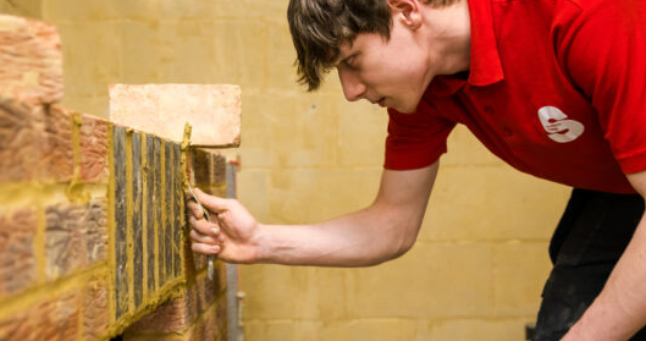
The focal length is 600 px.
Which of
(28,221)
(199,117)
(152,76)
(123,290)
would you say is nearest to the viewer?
(28,221)

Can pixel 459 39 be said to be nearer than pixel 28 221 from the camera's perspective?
No

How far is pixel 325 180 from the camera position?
9.09 feet

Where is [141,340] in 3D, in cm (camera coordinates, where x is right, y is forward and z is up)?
(-43, 139, -40)

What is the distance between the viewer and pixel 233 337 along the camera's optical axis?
237 centimetres

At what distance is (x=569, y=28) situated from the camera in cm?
114

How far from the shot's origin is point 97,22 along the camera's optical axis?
2.69 metres

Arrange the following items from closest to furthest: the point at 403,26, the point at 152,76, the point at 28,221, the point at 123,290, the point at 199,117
the point at 28,221 → the point at 123,290 → the point at 403,26 → the point at 199,117 → the point at 152,76

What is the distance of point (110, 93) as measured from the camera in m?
1.47

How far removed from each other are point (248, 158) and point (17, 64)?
6.82ft

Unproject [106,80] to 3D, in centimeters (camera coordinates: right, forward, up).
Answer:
(-98, 270, 41)

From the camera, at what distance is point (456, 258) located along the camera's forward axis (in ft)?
9.21

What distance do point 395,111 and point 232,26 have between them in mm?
1356

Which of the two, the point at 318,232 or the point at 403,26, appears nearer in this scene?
the point at 403,26

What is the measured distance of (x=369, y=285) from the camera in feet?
9.13

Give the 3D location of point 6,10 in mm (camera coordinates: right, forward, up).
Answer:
(-1295, 2416, 655)

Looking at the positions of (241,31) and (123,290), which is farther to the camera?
(241,31)

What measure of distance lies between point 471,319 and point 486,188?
2.00 feet

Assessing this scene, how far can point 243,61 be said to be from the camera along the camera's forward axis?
2749 millimetres

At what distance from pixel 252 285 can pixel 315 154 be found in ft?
2.21

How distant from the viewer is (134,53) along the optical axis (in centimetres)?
271

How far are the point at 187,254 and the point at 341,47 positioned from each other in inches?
25.3

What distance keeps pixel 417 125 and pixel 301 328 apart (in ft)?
4.77
